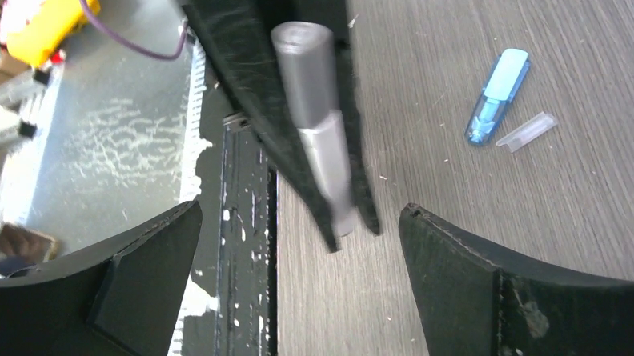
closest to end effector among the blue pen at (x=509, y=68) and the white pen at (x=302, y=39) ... the white pen
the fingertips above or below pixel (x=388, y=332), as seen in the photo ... above
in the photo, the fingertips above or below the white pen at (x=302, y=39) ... below
